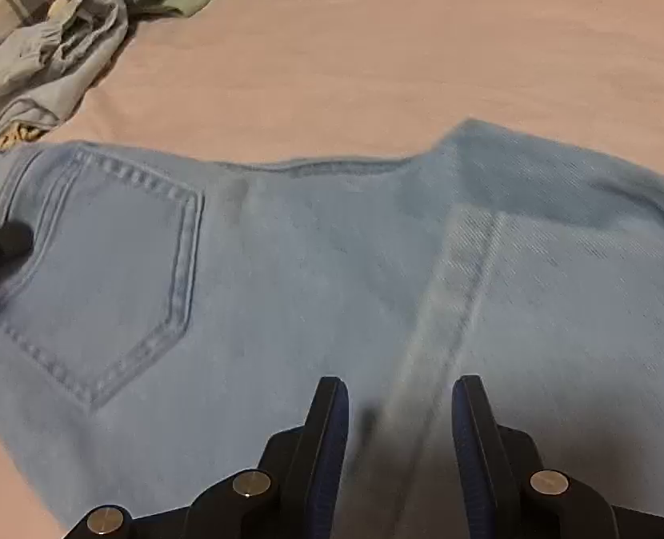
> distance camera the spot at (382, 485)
Somewhere near 5.1 in.
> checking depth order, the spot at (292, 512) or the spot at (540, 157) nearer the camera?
The spot at (292, 512) sits closer.
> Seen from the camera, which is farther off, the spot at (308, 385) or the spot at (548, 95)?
The spot at (548, 95) sits farther back.
